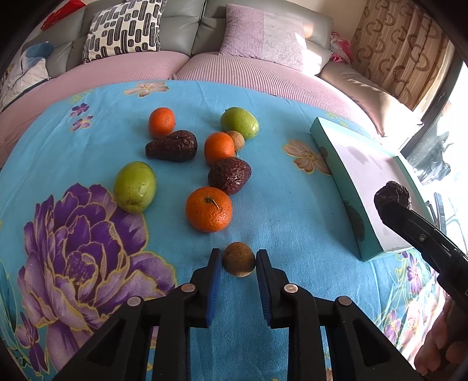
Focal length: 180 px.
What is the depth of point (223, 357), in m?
0.090
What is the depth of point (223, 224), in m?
0.133
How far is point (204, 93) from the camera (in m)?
0.273
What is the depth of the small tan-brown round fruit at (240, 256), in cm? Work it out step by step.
Real size ≈ 2.4 cm
Endpoints: (231, 274), (247, 245)
Size in pixels = √((247 − 231)² + (274 − 245)²) = 33 px
Distance = focal length × real size ÷ size in pixels = 180 × 2.4 ÷ 33 = 13.1 cm
